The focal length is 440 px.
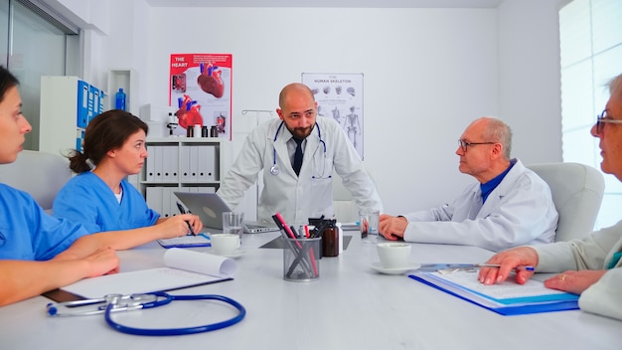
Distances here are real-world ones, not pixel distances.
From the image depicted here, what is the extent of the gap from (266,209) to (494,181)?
129 cm

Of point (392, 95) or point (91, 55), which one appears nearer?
point (91, 55)

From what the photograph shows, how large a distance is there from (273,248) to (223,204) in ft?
1.34

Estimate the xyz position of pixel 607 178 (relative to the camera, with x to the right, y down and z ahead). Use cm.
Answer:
(190, 2, 282)

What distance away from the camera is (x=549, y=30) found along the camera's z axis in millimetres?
3486

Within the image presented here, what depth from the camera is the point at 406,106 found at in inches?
171

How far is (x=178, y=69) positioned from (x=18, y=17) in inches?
57.2

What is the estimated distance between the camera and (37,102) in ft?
10.4

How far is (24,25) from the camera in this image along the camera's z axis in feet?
9.95

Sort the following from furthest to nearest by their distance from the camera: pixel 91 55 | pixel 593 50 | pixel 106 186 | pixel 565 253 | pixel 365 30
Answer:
1. pixel 365 30
2. pixel 91 55
3. pixel 593 50
4. pixel 106 186
5. pixel 565 253

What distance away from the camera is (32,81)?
3.14 meters

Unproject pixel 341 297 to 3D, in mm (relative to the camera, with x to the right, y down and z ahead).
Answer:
(54, 220, 792)

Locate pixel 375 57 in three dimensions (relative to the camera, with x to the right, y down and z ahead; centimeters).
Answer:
(63, -115, 433)

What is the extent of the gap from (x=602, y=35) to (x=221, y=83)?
3.09m

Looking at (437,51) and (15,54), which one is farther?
(437,51)

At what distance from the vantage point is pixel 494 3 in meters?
4.21

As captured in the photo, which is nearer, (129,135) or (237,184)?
(129,135)

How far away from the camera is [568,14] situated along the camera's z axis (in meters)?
3.27

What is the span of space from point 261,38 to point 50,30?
1.77 meters

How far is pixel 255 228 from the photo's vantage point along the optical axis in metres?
1.86

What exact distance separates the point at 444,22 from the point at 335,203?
8.21 feet

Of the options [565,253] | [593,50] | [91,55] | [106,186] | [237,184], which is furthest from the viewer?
[91,55]

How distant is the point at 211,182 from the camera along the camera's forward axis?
3.60 metres
